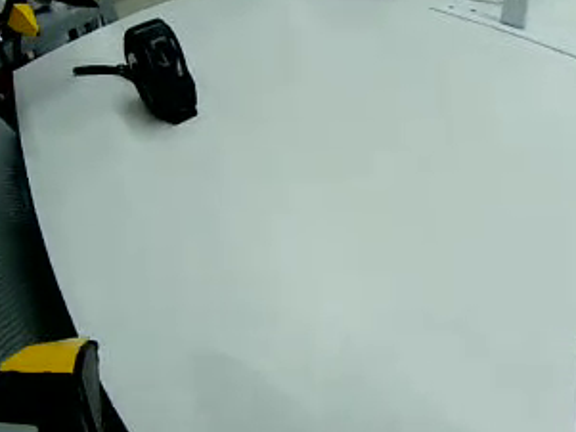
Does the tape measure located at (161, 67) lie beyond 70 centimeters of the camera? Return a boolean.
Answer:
False
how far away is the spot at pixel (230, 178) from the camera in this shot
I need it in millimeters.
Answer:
~302 millimeters.
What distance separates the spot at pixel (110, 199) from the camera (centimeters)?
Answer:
~30.1 centimeters.
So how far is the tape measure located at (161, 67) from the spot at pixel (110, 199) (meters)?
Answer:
~0.130 meters.
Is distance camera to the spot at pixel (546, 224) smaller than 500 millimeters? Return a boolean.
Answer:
True
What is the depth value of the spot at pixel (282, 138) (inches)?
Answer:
~12.9 inches.
